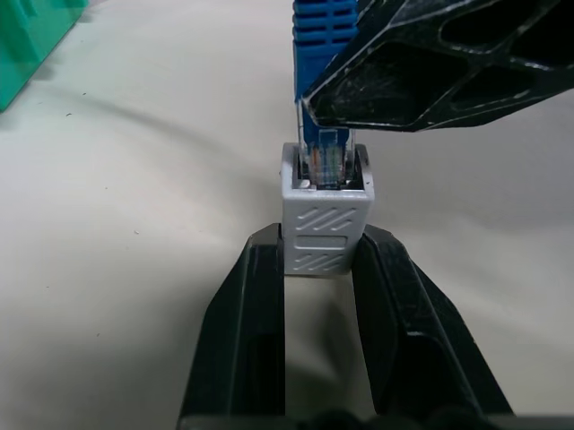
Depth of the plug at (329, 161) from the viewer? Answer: 0.077m
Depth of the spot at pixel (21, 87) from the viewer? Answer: 0.164m
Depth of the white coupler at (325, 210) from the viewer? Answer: 0.079m
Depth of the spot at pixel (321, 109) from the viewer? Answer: 0.068m
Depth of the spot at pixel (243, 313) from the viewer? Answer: 0.064m
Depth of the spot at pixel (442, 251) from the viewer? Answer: 0.109m
